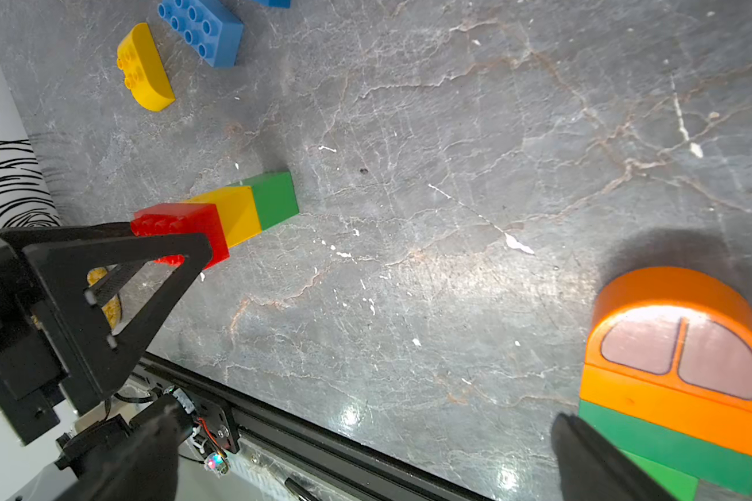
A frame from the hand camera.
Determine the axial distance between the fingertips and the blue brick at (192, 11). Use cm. 23.6
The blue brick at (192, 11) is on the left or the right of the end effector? left
